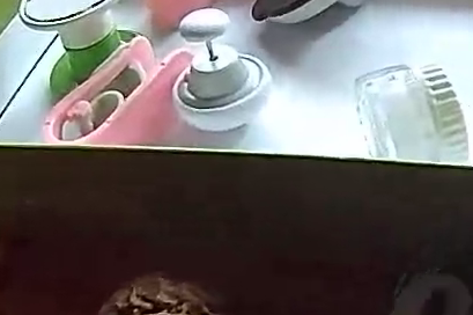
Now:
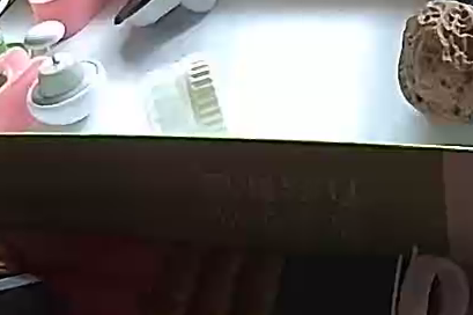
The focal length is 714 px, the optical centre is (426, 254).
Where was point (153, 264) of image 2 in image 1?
[387, 304]
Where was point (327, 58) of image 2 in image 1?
out of view
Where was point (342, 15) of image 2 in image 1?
out of view
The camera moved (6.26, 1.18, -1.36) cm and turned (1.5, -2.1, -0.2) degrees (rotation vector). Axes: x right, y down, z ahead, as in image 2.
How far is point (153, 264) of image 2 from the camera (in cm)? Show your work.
In image 1: (387, 304)
Lens distortion: too large to triangulate
Estimated depth ≈ 16.2 cm
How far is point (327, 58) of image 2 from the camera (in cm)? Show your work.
In image 1: out of view, so can't triangulate
Estimated depth ≈ 20.5 cm
